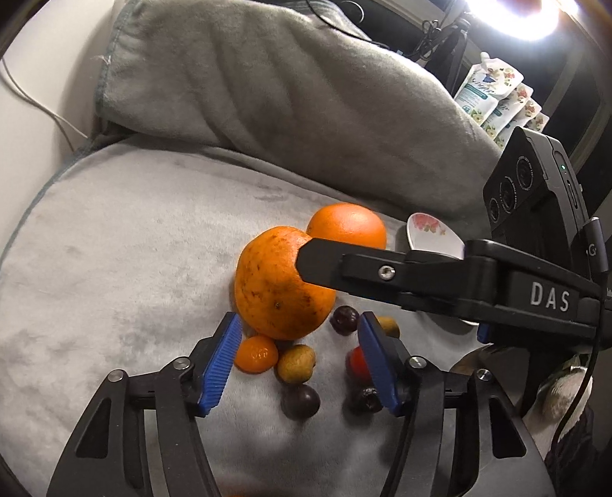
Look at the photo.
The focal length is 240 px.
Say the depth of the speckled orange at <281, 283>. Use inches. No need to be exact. roughly 5 inches
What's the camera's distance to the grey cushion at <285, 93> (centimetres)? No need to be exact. roughly 20 centimetres
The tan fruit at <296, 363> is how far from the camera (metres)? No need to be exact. roughly 0.14 metres
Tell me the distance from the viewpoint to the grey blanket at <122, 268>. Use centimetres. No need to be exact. roughly 14 centimetres
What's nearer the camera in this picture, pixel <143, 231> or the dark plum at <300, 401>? the dark plum at <300, 401>
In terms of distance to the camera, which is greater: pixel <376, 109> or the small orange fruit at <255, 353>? pixel <376, 109>
